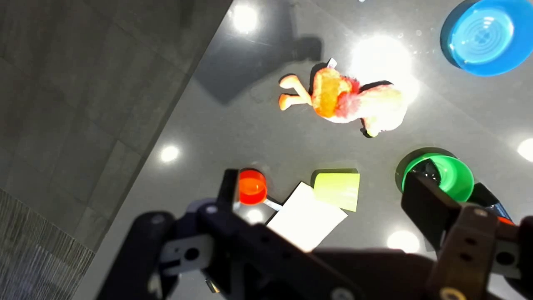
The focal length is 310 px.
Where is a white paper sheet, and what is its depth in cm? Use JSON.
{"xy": [308, 218], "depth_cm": 69.8}
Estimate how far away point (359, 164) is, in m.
0.64
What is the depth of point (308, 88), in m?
0.60
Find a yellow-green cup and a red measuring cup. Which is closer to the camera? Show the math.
Yellow-green cup: at (339, 187), depth ≈ 60.1 cm
Red measuring cup: at (252, 187), depth ≈ 68.5 cm
Depths: 60.1 < 68.5
Closer: yellow-green cup
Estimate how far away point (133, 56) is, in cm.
163.3
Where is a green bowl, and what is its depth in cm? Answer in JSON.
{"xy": [458, 177], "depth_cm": 57.7}
